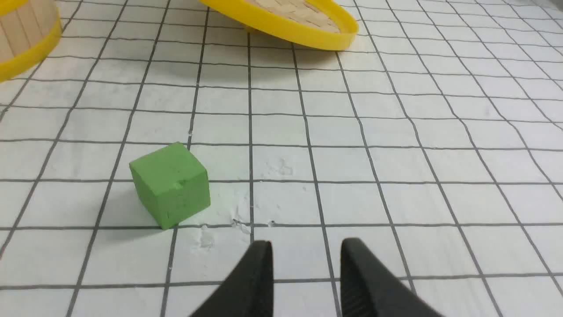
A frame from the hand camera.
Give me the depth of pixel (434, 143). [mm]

About 340 millimeters

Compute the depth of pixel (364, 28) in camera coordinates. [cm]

About 48.8 centimeters

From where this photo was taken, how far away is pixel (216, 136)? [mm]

About 321 millimeters

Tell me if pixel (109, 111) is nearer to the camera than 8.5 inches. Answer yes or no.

No

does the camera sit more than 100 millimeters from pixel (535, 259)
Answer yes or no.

Yes

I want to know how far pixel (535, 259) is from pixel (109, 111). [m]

About 0.335 meters

